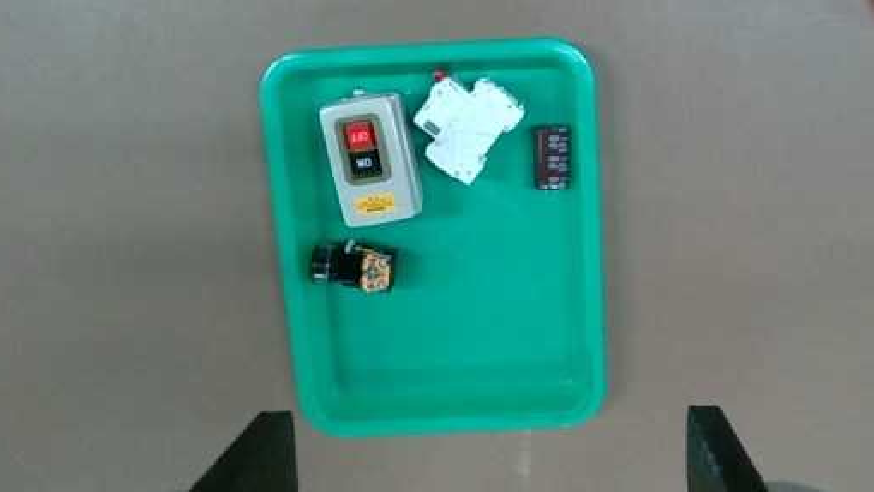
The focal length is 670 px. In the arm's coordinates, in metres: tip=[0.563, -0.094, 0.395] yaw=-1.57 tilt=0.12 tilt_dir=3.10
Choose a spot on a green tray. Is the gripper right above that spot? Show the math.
Green tray: at (484, 338)
Spot straight below the gripper: (526, 145)
Offset right in the picture ≈ -0.041 m
Offset up in the picture ≈ -0.173 m
Picture right, in the arm's axes = (cos(yaw), sin(yaw)) = (cos(-1.57), sin(-1.57)) = (0.001, -1.000)
Picture up, in the arm's axes = (-sin(yaw), cos(yaw)) = (1.000, 0.001)
Move = offset right × picture right + offset up × picture up = -0.041 × (0.001, -1.000) + (-0.173) × (1.000, 0.001) = (-0.173, 0.041) m
Target = tip + move = (0.563, -0.094) + (-0.173, 0.041) = (0.390, -0.053) m
Distance to move = √((-0.173)² + 0.041²) = 0.178 m
Lined up (within 0.02 m)? 0.178 ≥ 0.02, so no
